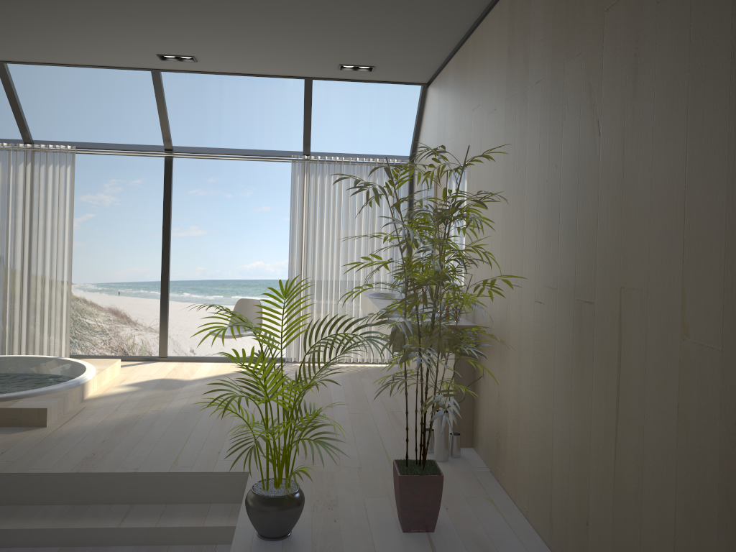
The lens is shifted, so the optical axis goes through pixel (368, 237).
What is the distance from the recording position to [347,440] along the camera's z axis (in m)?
4.09

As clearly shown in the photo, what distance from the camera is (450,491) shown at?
130 inches

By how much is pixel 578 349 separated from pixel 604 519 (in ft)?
2.01

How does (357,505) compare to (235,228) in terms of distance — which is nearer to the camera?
(357,505)

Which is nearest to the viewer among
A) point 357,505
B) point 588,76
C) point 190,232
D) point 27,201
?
point 588,76

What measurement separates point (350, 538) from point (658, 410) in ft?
4.90

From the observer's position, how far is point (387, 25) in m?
4.33

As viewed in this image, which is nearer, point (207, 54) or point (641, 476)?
point (641, 476)

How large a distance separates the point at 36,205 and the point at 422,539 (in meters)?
5.11

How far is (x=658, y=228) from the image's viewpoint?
1963 mm

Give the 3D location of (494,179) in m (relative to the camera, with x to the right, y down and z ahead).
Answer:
(0.74, -0.34, 3.71)

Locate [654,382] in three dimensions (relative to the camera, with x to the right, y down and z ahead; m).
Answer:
(0.88, 0.44, 1.96)

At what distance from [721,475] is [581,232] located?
3.55 feet

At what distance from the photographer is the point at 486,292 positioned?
12.5 feet

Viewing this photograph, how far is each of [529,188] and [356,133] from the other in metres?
13.8

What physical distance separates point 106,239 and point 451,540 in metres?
14.5

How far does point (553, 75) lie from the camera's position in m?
2.85

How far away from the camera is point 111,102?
1551cm

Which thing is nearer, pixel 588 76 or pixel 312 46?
pixel 588 76

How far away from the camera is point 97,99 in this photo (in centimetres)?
1534

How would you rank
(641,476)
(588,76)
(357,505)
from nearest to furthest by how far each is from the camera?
1. (641,476)
2. (588,76)
3. (357,505)

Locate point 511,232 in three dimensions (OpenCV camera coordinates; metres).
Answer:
(0.76, -0.03, 3.38)

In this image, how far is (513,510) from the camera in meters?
3.10
